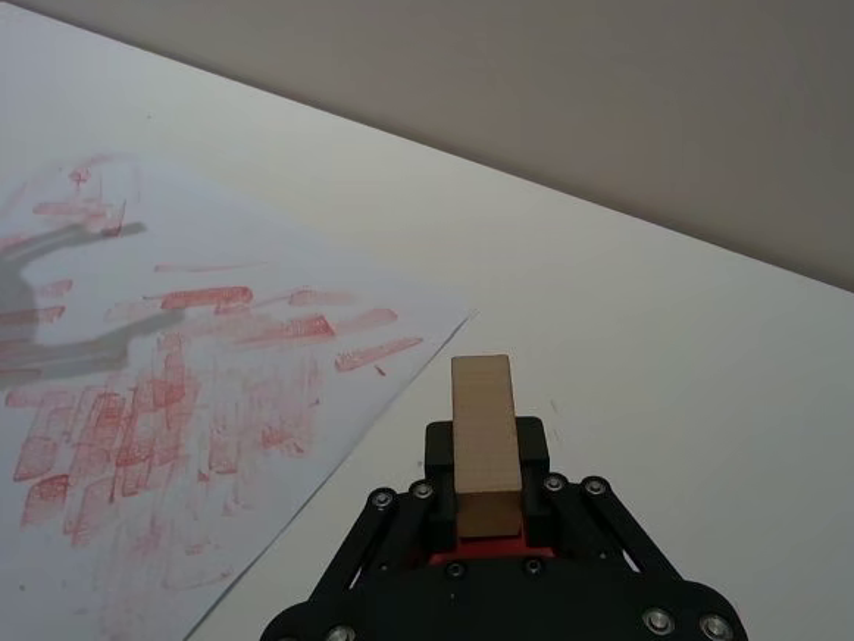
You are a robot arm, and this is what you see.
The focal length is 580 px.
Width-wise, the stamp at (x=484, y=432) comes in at 0.017 m.
